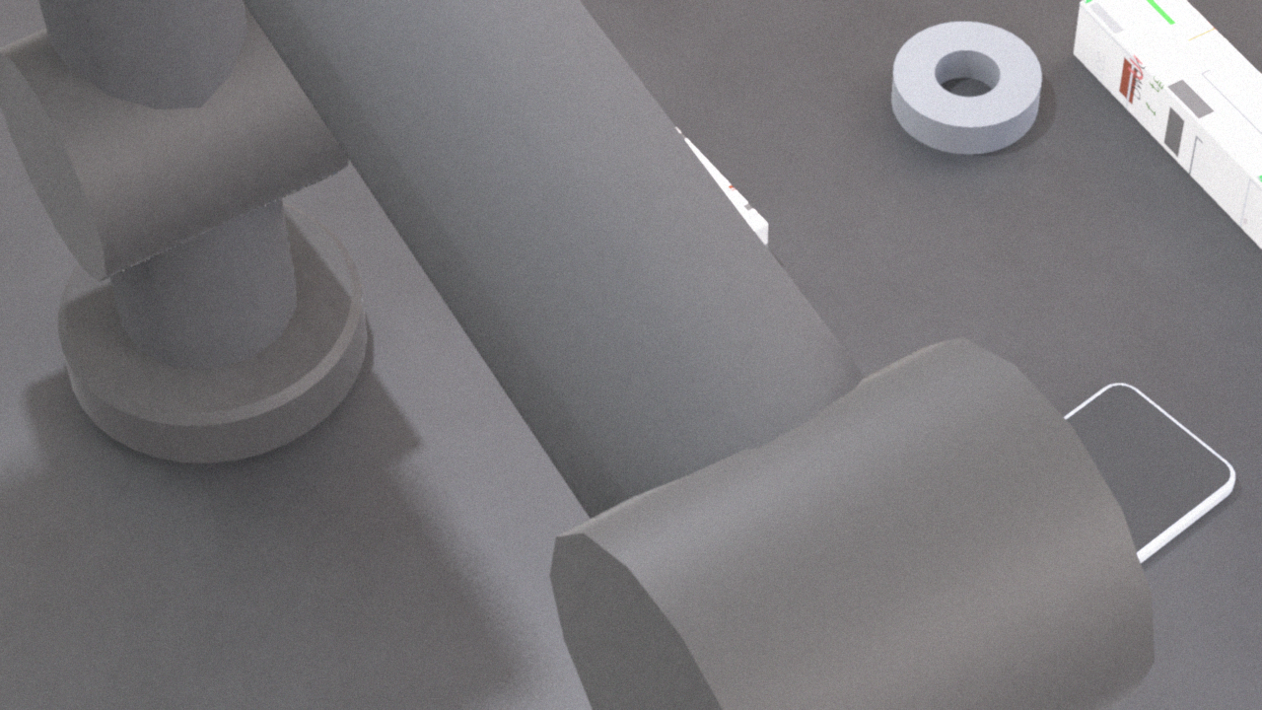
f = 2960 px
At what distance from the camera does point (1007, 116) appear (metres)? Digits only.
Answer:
1.42
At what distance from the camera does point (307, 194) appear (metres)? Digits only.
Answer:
1.42
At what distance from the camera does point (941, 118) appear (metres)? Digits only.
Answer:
1.42
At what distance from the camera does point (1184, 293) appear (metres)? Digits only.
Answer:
1.37
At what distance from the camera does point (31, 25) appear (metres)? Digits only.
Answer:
1.50
